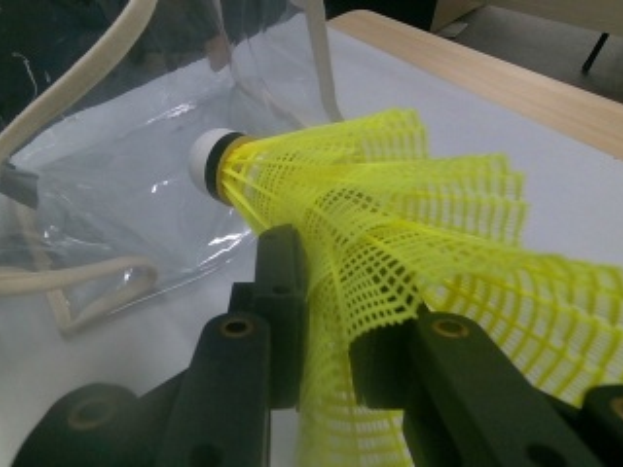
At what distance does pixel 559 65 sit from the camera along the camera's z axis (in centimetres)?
160.8

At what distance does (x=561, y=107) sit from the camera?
1.334ft

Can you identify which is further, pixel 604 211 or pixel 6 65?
pixel 6 65

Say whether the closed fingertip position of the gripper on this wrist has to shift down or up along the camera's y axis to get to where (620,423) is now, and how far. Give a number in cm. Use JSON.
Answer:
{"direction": "down", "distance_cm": 1.7}

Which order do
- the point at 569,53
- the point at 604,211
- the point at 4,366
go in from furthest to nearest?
the point at 569,53, the point at 604,211, the point at 4,366

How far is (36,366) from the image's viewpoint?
0.249m

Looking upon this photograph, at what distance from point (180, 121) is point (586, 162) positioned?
0.348 metres

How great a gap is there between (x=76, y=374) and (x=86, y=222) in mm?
128

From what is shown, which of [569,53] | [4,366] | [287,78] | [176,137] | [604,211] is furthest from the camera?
[569,53]

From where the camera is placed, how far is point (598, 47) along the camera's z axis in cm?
153.7

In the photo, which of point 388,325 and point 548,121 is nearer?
point 388,325

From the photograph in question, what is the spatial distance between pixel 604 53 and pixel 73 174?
189.0 centimetres

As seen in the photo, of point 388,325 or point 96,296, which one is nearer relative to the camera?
point 388,325

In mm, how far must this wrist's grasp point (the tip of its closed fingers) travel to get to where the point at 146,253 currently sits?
218

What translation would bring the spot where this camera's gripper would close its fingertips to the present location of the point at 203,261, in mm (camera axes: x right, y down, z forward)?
(-77, 13, 181)

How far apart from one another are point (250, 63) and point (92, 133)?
0.584 ft

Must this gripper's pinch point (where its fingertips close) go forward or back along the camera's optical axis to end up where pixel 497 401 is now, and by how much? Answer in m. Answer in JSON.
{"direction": "back", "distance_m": 0.060}

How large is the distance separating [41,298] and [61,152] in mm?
175

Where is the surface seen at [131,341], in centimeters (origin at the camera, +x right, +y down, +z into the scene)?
(-11.3, 6.8, 25.7)

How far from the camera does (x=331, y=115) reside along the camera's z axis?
10.67 inches

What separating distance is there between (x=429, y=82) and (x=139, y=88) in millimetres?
309

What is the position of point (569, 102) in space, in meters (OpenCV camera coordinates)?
(0.240, -0.123, 0.412)

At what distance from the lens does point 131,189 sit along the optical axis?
34.9 centimetres

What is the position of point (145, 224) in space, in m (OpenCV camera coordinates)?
(-0.130, -0.007, 0.320)

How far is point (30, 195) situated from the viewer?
10.96 inches

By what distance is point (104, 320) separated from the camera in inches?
10.55

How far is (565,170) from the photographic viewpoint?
0.324 m
